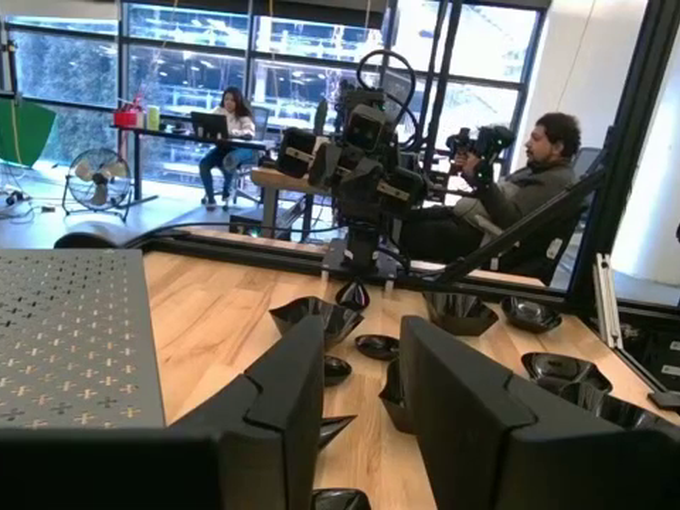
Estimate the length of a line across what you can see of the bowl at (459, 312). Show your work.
Actual size ≈ 9.3 cm
Opposite edges: (430, 313), (497, 316)
Size in the image = √((497 - 430)² + (316 - 313)²) = 67 px
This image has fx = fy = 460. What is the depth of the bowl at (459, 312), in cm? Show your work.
Distance = focal length · actual size / size in the image = 460 · 9.3 / 67 = 63.9 cm
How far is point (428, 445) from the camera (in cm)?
8.7
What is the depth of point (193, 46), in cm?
424.0
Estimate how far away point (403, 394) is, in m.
0.41
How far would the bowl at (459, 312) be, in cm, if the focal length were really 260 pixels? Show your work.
Distance = focal length · actual size / size in the image = 260 · 9.3 / 67 = 36.1 cm
